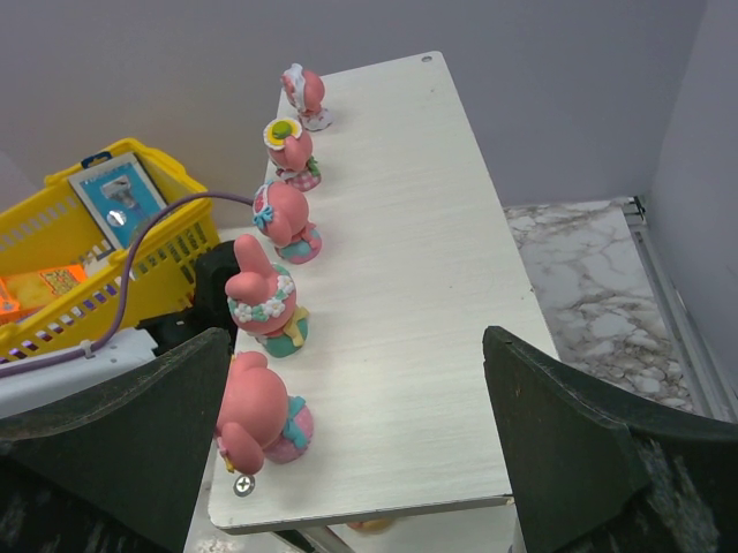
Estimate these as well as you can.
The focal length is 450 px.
If the gripper were to line up with the red-and-pink toy near (303, 86), would it shift left or right?
My answer: left.
How far away from the fingertips is the pink toy near (262, 423)?
Distance is 90 mm.
At what distance from the camera does the red-and-pink toy near (303, 86) appear?
The red-and-pink toy near (303, 86) sits about 430 mm away.
